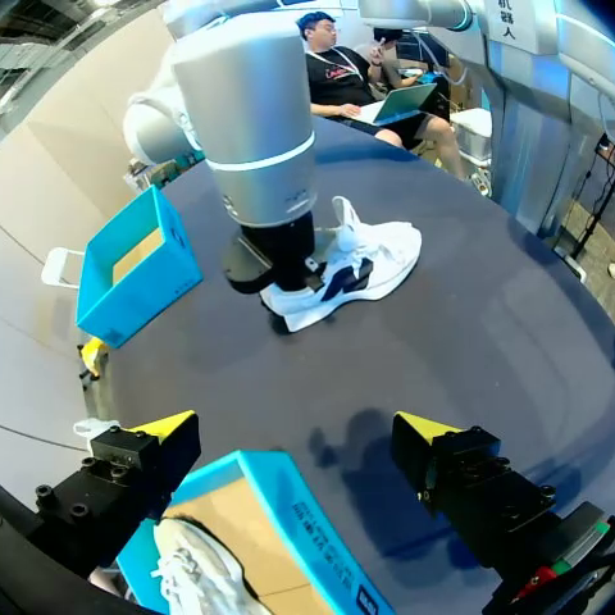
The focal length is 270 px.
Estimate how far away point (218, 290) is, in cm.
55.8
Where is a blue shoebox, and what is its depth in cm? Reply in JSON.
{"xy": [141, 268], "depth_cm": 47.7}
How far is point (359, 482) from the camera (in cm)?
31.8
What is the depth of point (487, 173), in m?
0.960
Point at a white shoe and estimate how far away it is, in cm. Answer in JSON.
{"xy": [369, 259], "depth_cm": 40.5}
